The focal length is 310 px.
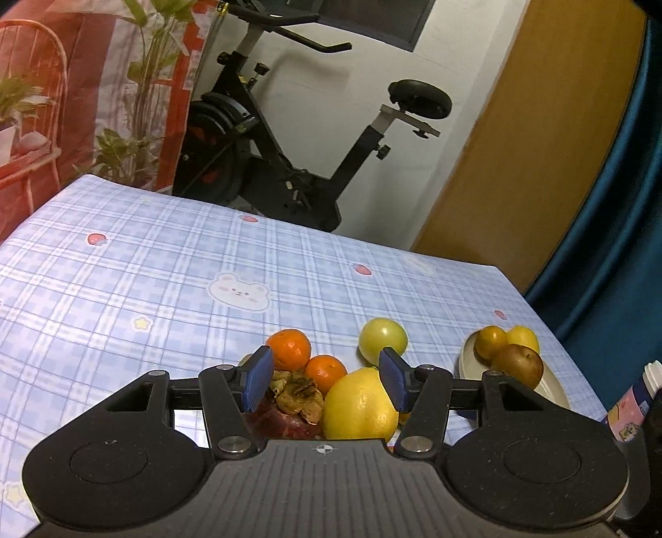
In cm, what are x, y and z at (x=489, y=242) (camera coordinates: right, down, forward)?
(36.2, -8.2, 62.3)

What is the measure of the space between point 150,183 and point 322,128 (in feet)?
2.253

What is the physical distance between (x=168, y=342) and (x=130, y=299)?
61 millimetres

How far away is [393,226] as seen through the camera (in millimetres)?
1272

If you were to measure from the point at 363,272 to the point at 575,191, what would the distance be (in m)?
0.531

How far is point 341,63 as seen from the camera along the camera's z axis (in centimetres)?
98.9

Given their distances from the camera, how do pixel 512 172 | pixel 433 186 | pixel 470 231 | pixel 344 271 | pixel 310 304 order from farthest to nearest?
pixel 433 186
pixel 470 231
pixel 512 172
pixel 344 271
pixel 310 304

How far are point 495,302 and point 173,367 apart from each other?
1.646 feet

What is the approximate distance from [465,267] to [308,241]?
12.93 inches

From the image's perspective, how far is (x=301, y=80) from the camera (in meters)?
1.065

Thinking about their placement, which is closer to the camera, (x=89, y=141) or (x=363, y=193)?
(x=89, y=141)

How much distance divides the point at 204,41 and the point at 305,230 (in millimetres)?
823

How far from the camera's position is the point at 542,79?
415mm

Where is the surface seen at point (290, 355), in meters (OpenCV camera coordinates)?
(-0.027, 0.056, 0.222)

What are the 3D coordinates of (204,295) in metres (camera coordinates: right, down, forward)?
(-0.117, 0.015, 0.281)

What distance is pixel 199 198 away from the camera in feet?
3.719

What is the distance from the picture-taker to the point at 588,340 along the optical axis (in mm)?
465

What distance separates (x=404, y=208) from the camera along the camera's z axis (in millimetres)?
1224

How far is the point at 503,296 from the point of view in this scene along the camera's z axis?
52.7cm

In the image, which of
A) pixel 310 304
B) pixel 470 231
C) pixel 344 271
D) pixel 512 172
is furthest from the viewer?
pixel 470 231

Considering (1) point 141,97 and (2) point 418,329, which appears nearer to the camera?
(2) point 418,329

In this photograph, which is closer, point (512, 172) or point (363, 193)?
point (512, 172)

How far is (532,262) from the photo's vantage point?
0.609 meters
